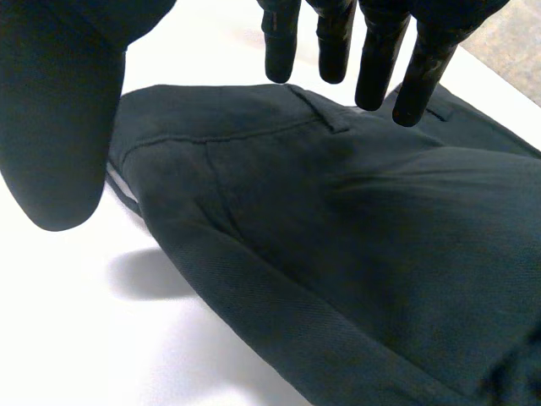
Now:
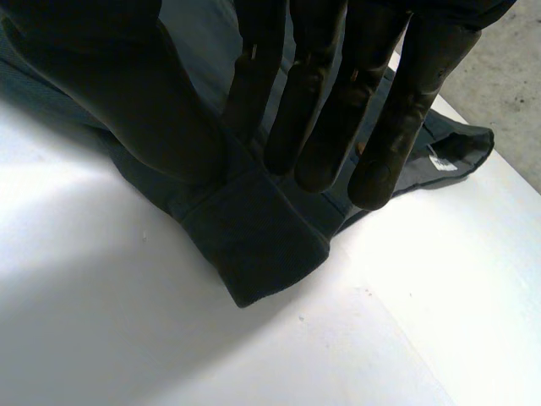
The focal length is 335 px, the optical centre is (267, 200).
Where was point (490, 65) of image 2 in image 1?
out of view
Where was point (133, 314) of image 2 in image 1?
out of view
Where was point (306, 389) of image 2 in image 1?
out of view
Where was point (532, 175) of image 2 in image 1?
out of view
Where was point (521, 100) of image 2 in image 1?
out of view
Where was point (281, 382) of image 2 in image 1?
out of view
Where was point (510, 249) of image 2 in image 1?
out of view
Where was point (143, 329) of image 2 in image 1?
out of view
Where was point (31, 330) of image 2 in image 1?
out of view
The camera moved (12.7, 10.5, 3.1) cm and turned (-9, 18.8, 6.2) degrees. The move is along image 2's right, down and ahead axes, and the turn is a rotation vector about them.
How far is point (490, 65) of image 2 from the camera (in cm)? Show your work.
Match in image 1: out of view, so can't triangulate
Estimated depth ≈ 56.5 cm
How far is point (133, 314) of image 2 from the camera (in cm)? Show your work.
Match in image 1: out of view, so can't triangulate
Estimated depth ≈ 20.8 cm
